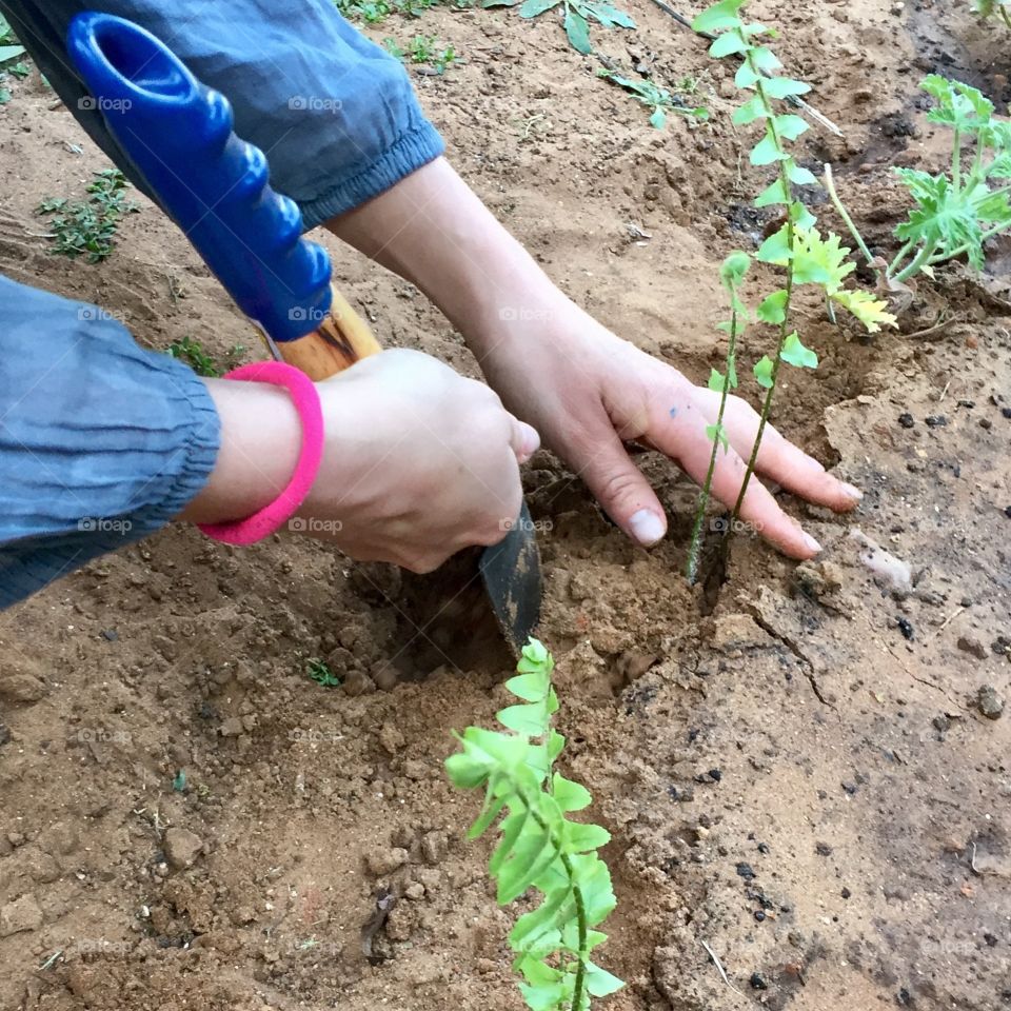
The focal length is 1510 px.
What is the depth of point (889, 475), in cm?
71.5
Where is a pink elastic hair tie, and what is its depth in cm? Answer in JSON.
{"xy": [304, 458], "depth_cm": 54.8}
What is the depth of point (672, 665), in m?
0.64
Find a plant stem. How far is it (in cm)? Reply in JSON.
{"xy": [787, 311], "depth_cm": 61.4}
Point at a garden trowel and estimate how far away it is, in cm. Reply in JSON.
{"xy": [257, 243], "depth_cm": 54.6}
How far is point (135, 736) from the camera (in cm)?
62.6
